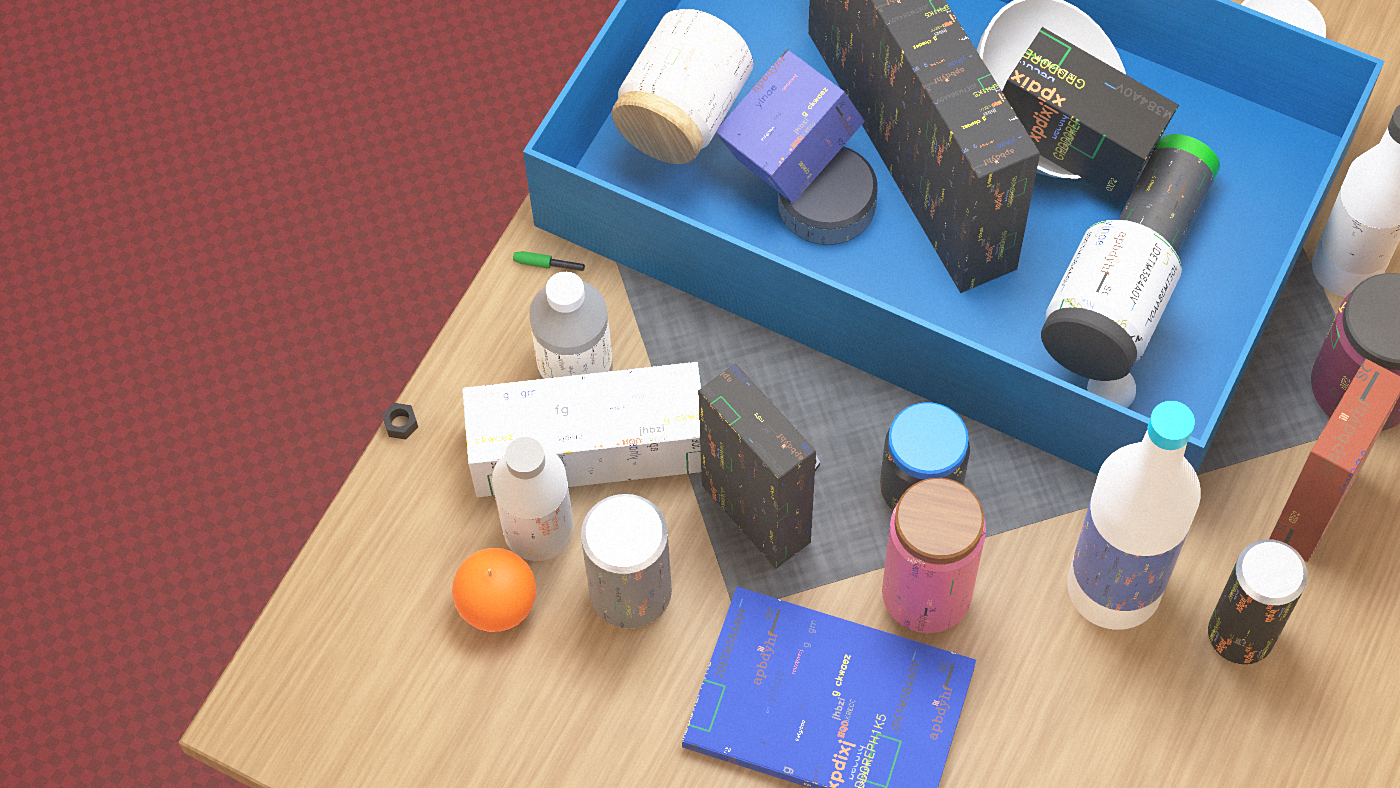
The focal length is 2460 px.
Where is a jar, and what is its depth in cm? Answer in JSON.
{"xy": [682, 86], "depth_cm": 201.1}
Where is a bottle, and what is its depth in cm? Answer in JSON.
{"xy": [1136, 524], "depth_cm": 178.1}
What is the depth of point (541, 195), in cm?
207.3
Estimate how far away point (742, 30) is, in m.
2.21
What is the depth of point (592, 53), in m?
2.06
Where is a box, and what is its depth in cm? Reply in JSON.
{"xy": [935, 126], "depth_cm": 197.2}
